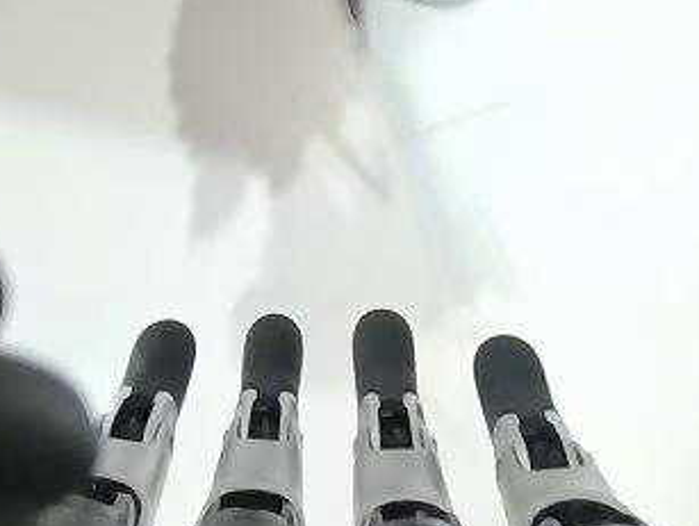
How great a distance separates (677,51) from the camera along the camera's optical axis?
549mm

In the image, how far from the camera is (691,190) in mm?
575

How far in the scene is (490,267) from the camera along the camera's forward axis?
0.616m

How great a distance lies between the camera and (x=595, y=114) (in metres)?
0.570

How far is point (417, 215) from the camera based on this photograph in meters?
0.597

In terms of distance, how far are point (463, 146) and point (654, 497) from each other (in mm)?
378

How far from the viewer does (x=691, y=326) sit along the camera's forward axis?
606 millimetres

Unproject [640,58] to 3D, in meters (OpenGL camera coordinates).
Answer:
(0.213, 0.148, -0.554)

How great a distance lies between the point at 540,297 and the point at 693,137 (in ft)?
0.535

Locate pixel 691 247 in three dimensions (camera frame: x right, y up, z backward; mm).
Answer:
(272, 9, -588)

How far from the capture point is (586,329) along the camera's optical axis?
619 millimetres

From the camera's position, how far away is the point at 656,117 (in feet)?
1.852

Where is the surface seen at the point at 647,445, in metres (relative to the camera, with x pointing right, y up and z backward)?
(0.272, -0.169, -0.642)

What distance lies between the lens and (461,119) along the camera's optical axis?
0.583 meters
